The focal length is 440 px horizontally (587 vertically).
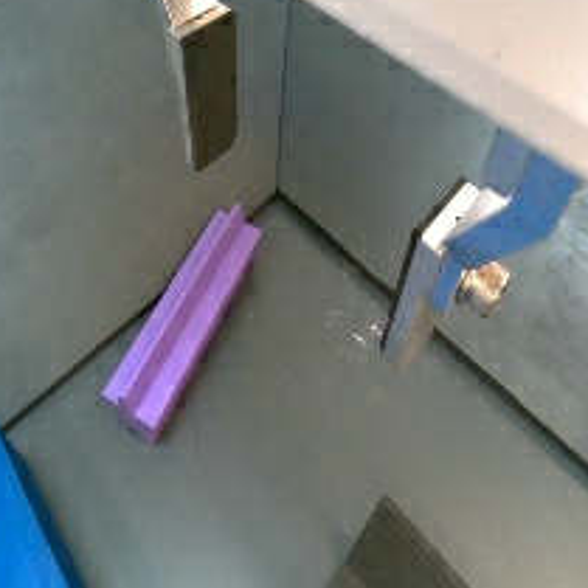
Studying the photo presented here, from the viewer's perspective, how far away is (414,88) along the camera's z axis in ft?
1.177

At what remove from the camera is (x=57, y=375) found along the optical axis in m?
0.305

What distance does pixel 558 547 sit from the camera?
0.276 meters

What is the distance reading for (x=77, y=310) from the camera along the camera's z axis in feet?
1.024

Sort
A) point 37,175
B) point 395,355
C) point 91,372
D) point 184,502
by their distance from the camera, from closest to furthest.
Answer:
point 395,355
point 184,502
point 37,175
point 91,372

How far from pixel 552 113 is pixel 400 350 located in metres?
0.074

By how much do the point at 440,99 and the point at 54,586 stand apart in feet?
1.147

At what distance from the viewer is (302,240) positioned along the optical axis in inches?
15.54

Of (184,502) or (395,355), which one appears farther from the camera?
(184,502)

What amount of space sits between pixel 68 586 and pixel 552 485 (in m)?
0.297

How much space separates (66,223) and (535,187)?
30.5 cm

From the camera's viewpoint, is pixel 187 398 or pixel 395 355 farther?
pixel 187 398

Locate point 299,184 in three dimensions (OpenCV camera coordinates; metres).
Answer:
(0.005, -0.074, 0.403)

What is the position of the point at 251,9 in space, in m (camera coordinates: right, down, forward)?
(-0.037, -0.188, 0.394)

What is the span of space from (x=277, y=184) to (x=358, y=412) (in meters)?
0.182

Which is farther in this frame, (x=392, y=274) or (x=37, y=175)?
(x=392, y=274)

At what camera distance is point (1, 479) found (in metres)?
0.226

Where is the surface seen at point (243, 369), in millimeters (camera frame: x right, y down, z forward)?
(-38, 43, 327)

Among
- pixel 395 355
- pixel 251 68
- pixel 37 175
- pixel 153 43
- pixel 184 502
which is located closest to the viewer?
pixel 395 355

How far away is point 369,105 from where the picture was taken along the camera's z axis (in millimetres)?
375

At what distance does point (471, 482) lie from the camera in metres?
0.294

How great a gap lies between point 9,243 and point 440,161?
1.032ft

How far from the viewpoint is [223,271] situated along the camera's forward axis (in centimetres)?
33.8
